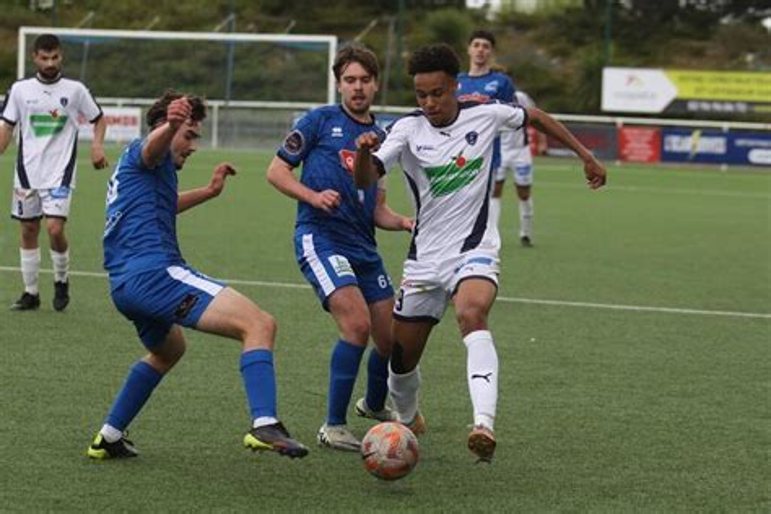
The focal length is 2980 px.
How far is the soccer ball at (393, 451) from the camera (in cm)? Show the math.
Endpoints: (389, 421), (389, 480)
Real size ~ 23.7 cm
Apparent size = 480 - 421 = 59 px
Distance = focal length * real size / apparent size = 2980 * 23.7 / 59 = 1197.1 cm
